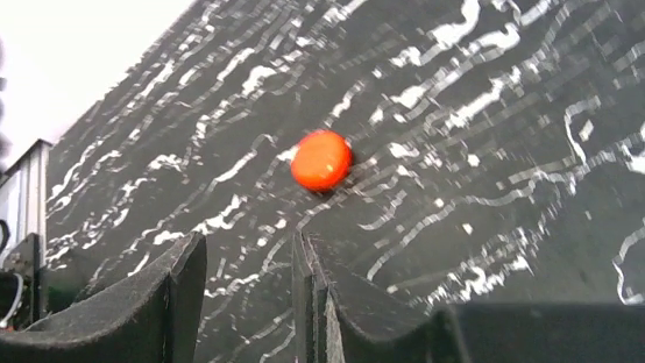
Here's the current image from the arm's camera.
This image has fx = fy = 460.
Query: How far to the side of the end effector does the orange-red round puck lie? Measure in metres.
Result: Maybe 0.05 meters right.
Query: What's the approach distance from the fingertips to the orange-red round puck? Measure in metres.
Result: That'd be 0.15 meters.
